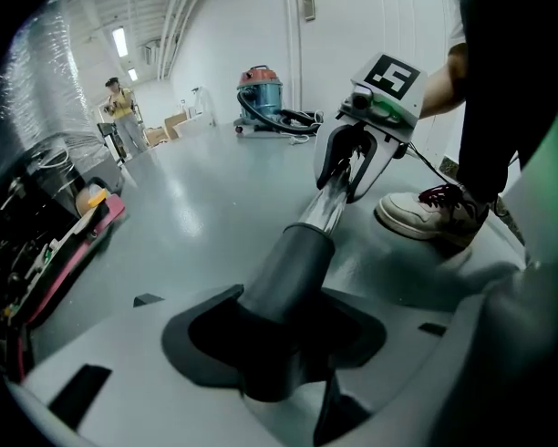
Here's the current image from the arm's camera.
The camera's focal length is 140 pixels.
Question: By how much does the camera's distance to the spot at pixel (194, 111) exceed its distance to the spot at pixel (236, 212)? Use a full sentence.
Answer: In this image, the spot at pixel (194, 111) is behind the spot at pixel (236, 212) by roughly 1901mm.

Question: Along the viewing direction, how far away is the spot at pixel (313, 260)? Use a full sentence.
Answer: The distance between the lens and the spot at pixel (313, 260) is 91mm.

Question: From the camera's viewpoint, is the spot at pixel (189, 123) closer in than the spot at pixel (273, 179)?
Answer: nope

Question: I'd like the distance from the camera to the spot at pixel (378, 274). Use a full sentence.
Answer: The image puts the spot at pixel (378, 274) at a depth of 172mm.

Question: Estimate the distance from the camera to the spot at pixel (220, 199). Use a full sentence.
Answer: In camera coordinates, the spot at pixel (220, 199) has a depth of 308mm.

